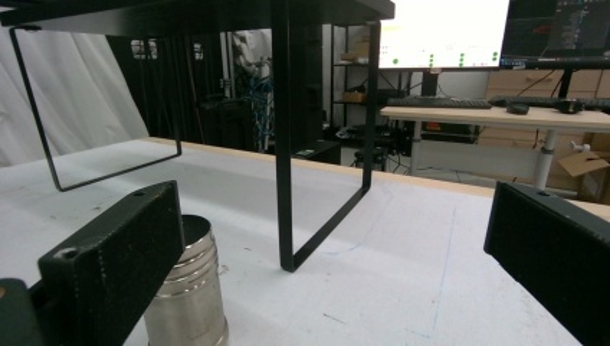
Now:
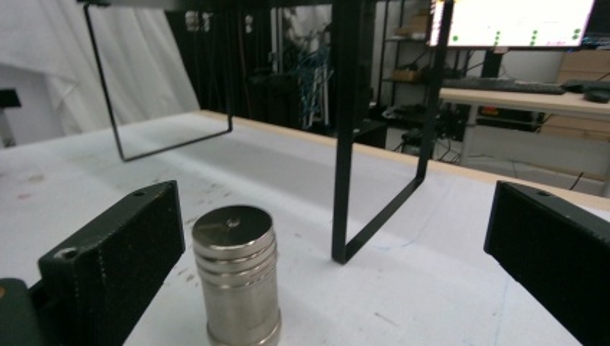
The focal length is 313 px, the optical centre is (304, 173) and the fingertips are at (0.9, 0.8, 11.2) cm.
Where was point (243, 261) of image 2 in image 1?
[182, 266]
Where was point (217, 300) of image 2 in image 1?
[157, 311]
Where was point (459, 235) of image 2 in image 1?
[402, 235]
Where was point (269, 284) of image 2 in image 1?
[211, 290]
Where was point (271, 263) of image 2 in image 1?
[211, 268]
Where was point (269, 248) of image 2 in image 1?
[209, 253]
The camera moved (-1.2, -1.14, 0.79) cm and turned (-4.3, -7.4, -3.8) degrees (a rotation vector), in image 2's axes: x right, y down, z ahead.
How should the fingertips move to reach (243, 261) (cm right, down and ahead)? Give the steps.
Same point in image 1: (182, 266)
Lens distortion: small
With the camera's turn undone = (182, 266) rotated by (4.3, 7.4, 3.8) degrees = (224, 231)
Shift in y = 231 − 261 = -30 px
Pixels from centre = 231 − 173 = 58 px
Depth = (focal length × move down − pixels from centre × move ahead) / shift = (313 × (-1.14) − 58 × 0.79) / (-30) = (-356.82 − 45.82) / (-30) = -402.64 / (-30) = 13.4 cm
Right of the camera = (x − centre x) × depth / focal length = (243 − 304) × 13.4 / 313 = -2.6 cm
Down from the camera = (y − centre y) × depth / focal length = (261 − 173) × 13.4 / 313 = 3.8 cm
Offset = (right, down, depth) − fingertips = (-2.6, 3.8, 13.4) − (0.9, 0.8, 11.2) = (-3.5, 3.0, 2.2) cm
If I closed now, would that point be between the fingertips? no
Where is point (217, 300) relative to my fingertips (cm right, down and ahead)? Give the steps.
Same point in image 1: (157, 311)
Lens distortion: small
With the camera's turn undone = (157, 311) rotated by (4.3, 7.4, 3.8) degrees = (200, 270)
Shift in y = 270 − 300 = -30 px
Pixels from centre = 270 − 173 = 97 px
Depth = (focal length × move down − pixels from centre × move ahead) / shift = (313 × (-1.14) − 97 × 0.79) / (-30) = (-356.82 − 76.63) / (-30) = -433.45 / (-30) = 14.4 cm
Right of the camera = (x − centre x) × depth / focal length = (217 − 304) × 14.4 / 313 = -4.0 cm
Down from the camera = (y − centre y) × depth / focal length = (300 − 173) × 14.4 / 313 = 5.8 cm
Offset = (right, down, depth) − fingertips = (-4.0, 5.8, 14.4) − (0.9, 0.8, 11.2) = (-4.9, 5.0, 3.2) cm
If I closed now, would that point be between the fingertips? no
